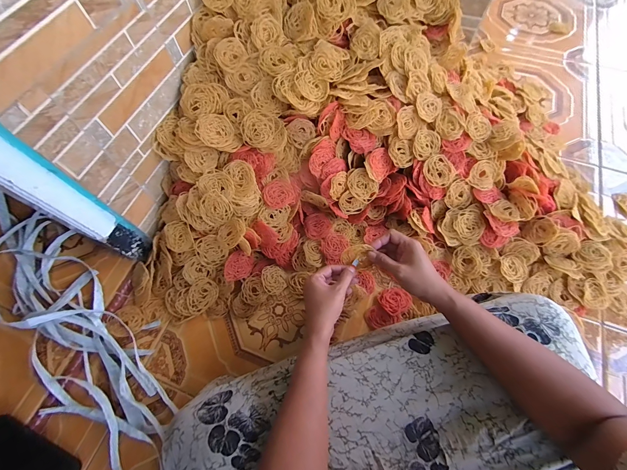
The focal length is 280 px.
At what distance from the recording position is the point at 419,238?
0.589 metres

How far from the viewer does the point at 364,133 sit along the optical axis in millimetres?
565

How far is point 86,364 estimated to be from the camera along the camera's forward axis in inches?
21.16

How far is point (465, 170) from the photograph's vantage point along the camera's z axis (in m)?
0.576

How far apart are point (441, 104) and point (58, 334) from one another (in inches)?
34.12

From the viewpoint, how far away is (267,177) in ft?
1.850

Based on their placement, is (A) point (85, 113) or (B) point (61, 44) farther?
(A) point (85, 113)

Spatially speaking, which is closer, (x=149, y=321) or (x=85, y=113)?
(x=85, y=113)

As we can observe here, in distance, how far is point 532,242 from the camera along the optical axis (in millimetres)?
584

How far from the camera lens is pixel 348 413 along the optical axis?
1.309 ft

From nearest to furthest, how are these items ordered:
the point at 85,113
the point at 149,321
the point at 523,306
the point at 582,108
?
the point at 85,113 → the point at 523,306 → the point at 149,321 → the point at 582,108

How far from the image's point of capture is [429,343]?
43.6cm

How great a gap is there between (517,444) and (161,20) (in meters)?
0.801

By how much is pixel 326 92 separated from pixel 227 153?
0.217m

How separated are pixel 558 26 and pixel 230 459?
146.3 cm

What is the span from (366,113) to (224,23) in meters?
0.299

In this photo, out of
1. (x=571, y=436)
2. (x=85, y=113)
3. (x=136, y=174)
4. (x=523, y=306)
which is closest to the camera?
(x=571, y=436)

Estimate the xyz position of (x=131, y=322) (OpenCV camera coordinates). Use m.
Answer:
(-0.360, 0.172, 0.563)

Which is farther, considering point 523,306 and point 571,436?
point 523,306

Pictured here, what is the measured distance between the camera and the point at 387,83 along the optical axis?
0.540 meters

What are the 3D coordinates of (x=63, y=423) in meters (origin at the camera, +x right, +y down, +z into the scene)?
(-0.446, 0.337, 0.509)

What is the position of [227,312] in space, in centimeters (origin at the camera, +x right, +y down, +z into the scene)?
(-17.5, 15.7, 57.8)

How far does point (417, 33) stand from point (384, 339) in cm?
57.2
